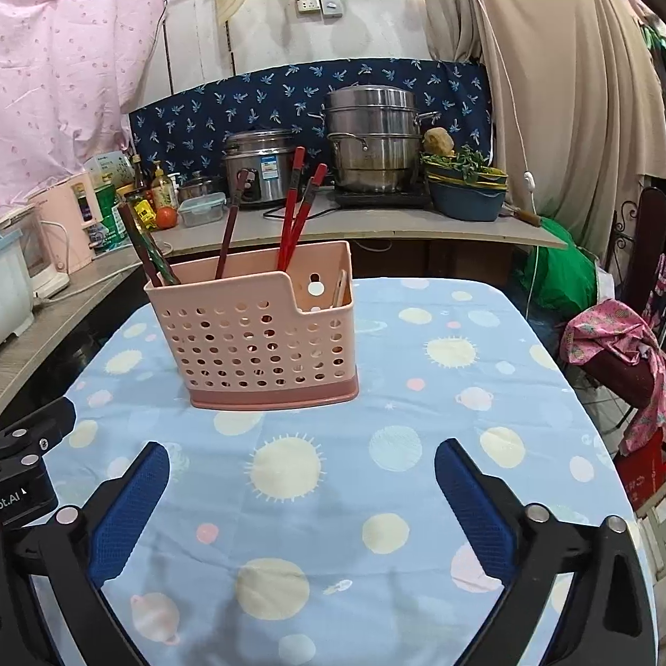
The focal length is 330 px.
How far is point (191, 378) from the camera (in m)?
0.33
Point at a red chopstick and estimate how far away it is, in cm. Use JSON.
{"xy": [316, 180], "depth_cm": 25.4}
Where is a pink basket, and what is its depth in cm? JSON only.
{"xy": [251, 340], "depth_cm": 28.6}
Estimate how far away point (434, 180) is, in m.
0.72
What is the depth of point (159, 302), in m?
0.27
